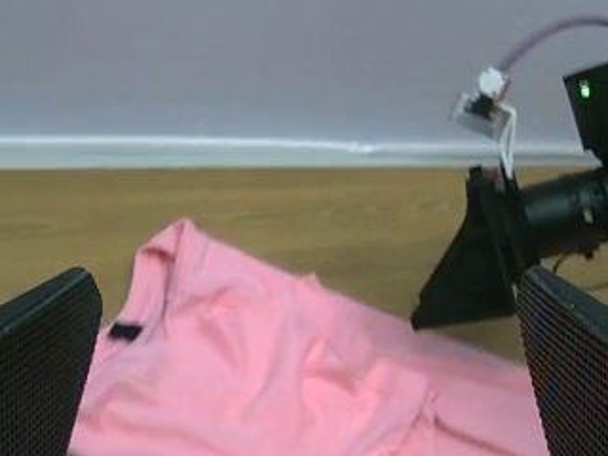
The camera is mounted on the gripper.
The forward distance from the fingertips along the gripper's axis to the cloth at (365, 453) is 4.0 inches.
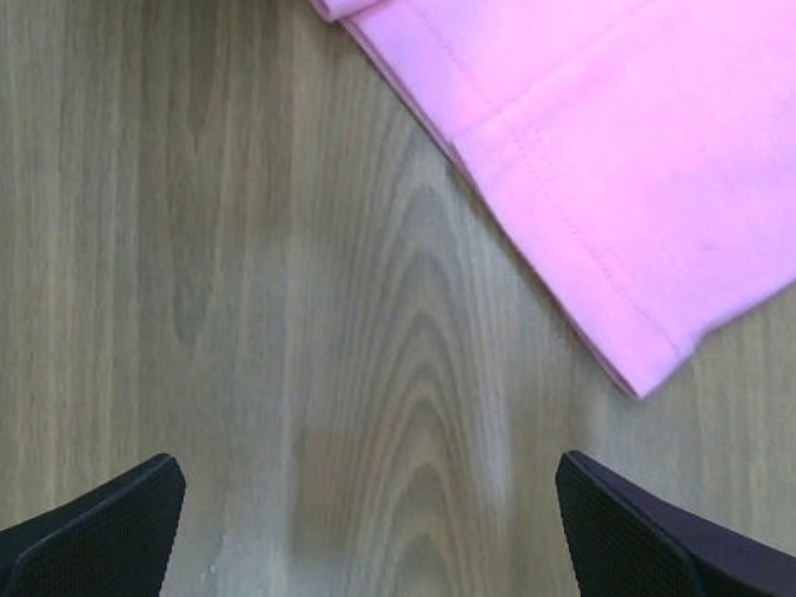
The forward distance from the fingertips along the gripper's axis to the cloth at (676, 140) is 3.9 inches.
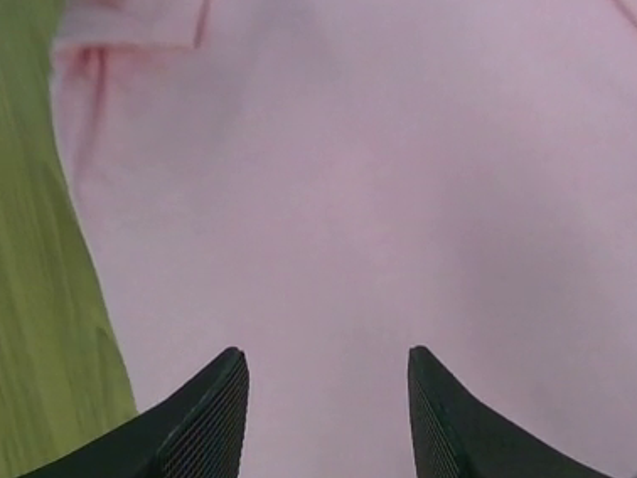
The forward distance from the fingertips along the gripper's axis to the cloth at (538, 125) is 5.5 inches.
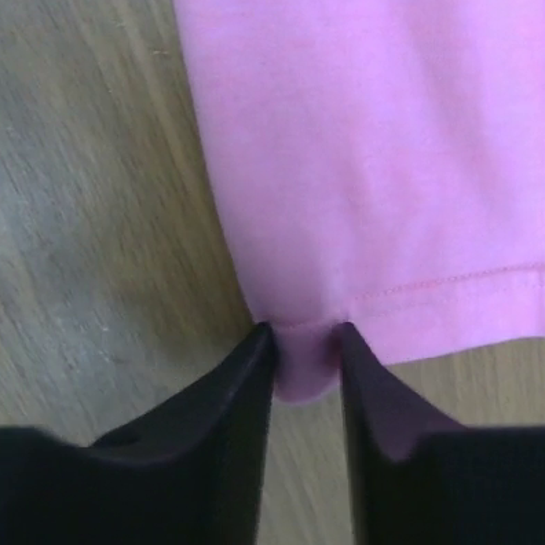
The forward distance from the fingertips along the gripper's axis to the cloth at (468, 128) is 1.5 inches.
